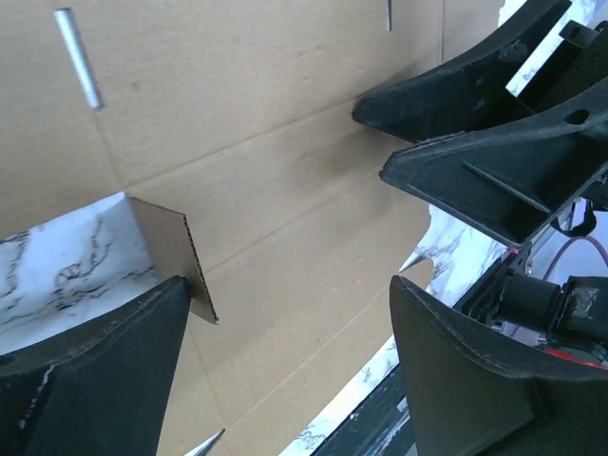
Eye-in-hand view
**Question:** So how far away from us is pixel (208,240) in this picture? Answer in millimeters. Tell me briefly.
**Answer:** Seen from the camera, pixel (208,240) lies at a depth of 185 mm.

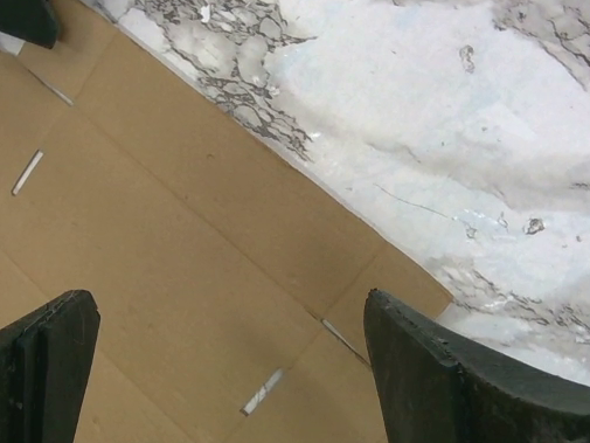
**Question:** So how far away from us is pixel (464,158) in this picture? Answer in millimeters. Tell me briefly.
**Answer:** Seen from the camera, pixel (464,158) lies at a depth of 233 mm.

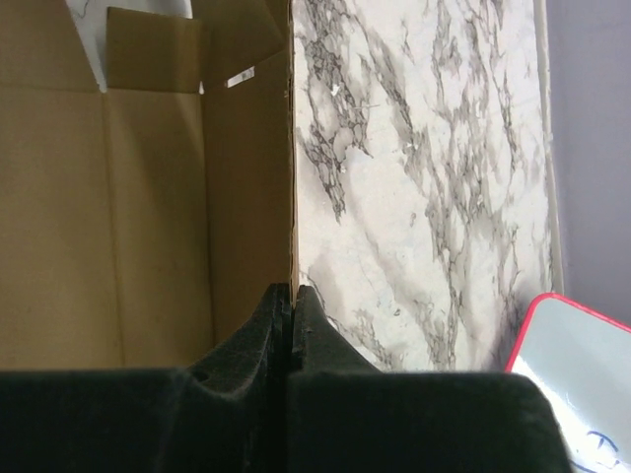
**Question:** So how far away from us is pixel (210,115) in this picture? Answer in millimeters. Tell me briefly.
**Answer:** Seen from the camera, pixel (210,115) lies at a depth of 220 mm.

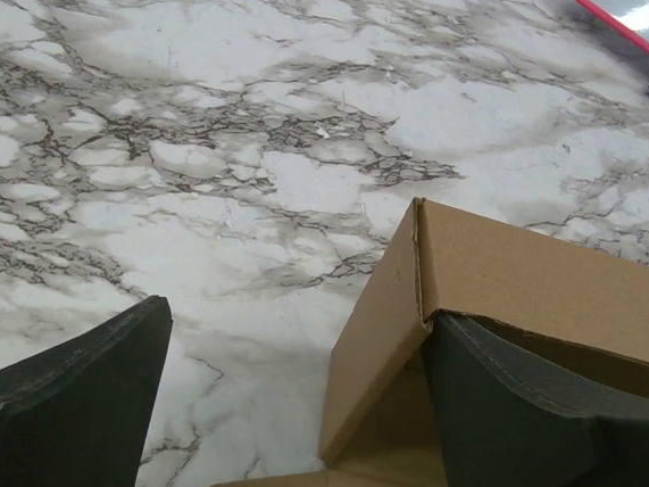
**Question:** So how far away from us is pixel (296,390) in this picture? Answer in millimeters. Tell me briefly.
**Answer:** Seen from the camera, pixel (296,390) lies at a depth of 205 mm.

